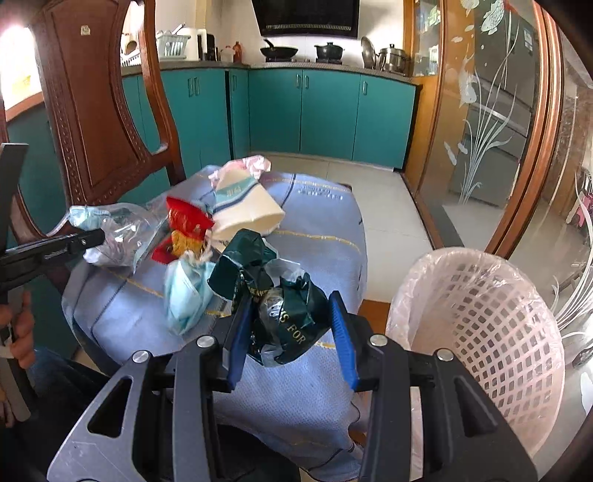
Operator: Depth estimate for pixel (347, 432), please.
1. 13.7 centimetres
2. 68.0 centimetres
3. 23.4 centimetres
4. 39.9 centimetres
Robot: 1. 13.7 centimetres
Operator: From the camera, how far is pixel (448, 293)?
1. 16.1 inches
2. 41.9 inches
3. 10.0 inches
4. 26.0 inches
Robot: 3. 10.0 inches
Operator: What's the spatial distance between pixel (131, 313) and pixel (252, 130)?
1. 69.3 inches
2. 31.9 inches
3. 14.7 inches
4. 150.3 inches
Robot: 1. 69.3 inches
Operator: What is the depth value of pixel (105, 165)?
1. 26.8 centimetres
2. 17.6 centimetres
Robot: 1. 26.8 centimetres
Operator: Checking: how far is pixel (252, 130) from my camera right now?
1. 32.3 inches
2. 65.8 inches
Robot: 2. 65.8 inches
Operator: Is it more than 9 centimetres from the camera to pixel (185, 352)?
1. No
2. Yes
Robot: 1. No
